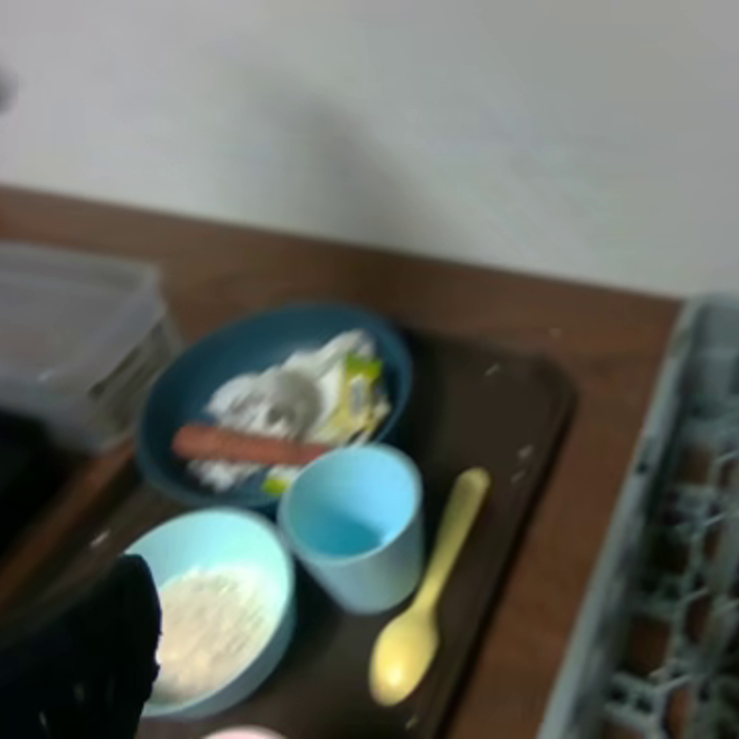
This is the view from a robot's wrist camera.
Prompt: If the robot exchanged the positions of the light blue cup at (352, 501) and the sausage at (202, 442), would the sausage appear on the right or left of the light blue cup?
Response: right

Prompt: Is the claim 'the sausage is not on the left side of the photo' correct?
Response: no

Prompt: Should a rope on the bowl at (220, 536) be pulled rightwards to centre it in the frame?
Response: yes

